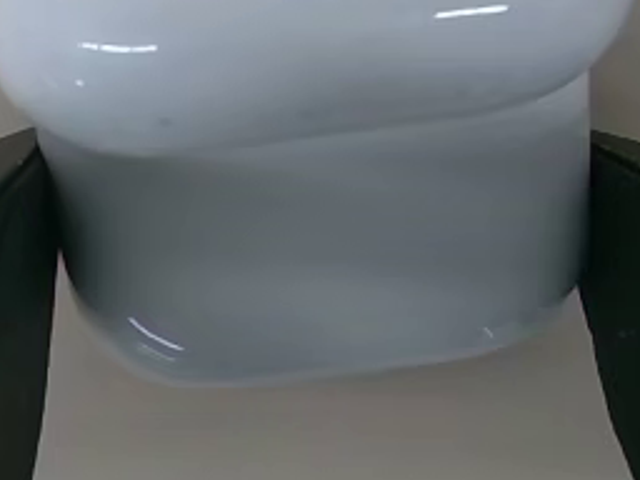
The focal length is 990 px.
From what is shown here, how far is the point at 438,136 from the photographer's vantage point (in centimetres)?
8.5

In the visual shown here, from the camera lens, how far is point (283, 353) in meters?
0.094

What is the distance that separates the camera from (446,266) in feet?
0.298

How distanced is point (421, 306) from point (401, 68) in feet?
0.090

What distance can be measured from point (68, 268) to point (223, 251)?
0.053 feet

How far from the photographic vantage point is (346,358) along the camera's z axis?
9.5cm

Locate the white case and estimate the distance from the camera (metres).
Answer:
(313,131), 0.078 metres

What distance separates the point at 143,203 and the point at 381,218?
0.021 meters

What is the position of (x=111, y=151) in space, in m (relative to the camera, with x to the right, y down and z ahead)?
(-0.017, -0.007, 0.079)

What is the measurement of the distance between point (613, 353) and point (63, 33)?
0.056 m

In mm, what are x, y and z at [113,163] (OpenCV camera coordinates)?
(-18, -7, 85)

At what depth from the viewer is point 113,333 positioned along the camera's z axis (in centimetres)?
9.3

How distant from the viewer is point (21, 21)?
71 millimetres

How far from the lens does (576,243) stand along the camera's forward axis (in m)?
0.094

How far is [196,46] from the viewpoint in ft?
0.234
